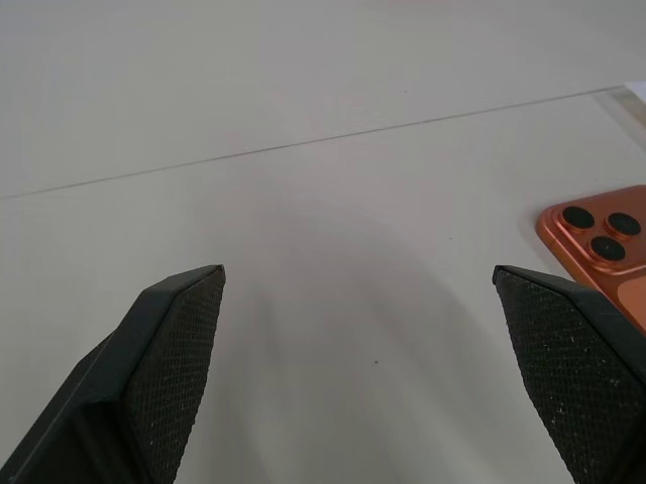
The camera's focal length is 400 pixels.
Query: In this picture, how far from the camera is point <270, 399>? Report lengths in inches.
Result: ~4.7 inches
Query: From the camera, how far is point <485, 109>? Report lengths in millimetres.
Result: ~220 millimetres
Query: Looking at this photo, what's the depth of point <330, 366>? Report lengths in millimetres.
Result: ~128 millimetres
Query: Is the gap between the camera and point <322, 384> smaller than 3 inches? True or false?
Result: False
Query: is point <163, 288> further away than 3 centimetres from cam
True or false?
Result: True
